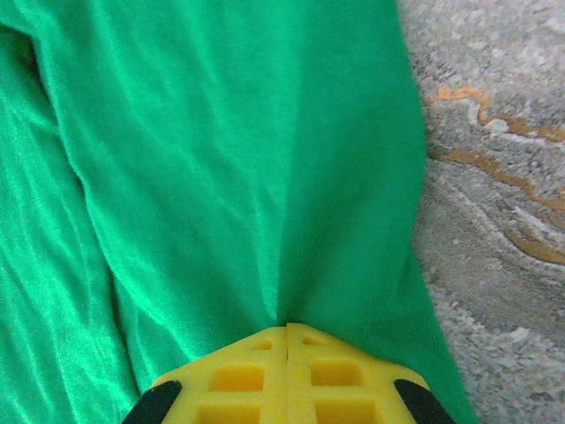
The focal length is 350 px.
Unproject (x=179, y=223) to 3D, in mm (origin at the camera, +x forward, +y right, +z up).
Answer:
(107, -32, -3)

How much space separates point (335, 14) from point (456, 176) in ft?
0.146

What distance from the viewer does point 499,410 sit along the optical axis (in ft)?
0.239

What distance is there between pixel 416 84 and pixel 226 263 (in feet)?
0.222

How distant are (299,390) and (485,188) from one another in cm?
5.3

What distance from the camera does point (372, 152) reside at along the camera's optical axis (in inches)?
3.16

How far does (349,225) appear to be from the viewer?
8.6 cm

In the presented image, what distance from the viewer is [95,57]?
11.7cm

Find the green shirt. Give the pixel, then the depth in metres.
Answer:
(222, 132), 0.099 metres

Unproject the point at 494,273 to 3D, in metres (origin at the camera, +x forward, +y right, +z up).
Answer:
(0.070, 0.043, -0.012)

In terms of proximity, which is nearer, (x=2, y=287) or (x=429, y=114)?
(x=429, y=114)

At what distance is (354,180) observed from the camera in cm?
8.4

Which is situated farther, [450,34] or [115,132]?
[115,132]

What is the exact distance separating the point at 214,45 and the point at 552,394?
0.113m

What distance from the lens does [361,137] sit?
0.081 meters

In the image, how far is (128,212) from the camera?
4.45 inches

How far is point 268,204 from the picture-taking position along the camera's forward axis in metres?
0.095

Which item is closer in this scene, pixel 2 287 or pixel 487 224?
pixel 487 224
